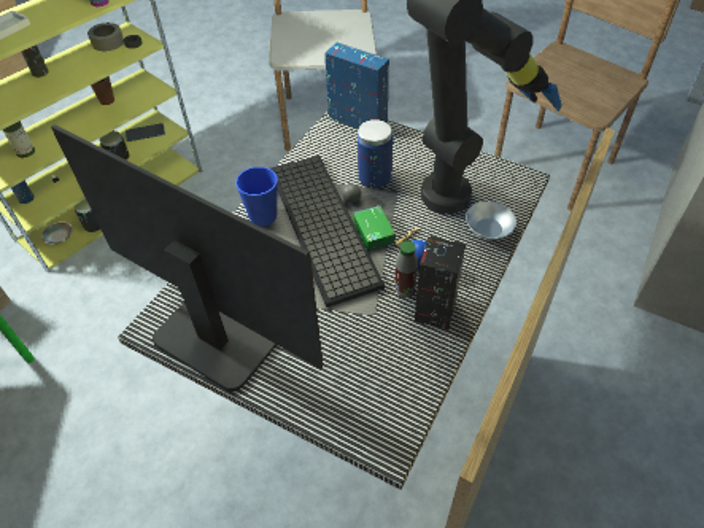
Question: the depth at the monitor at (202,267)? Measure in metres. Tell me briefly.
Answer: Its depth is about 1.06m.

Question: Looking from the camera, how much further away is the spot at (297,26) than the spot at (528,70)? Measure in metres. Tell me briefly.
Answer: Looks like 1.29m.

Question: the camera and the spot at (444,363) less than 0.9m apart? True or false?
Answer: false

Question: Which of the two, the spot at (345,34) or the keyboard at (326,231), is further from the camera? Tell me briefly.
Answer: The spot at (345,34), by depth.

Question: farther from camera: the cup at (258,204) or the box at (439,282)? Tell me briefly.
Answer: The cup, it's more distant.

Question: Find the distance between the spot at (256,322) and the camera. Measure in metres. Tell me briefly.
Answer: Close to 1.10m.

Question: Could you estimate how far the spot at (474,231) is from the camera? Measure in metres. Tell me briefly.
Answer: Close to 1.37m.

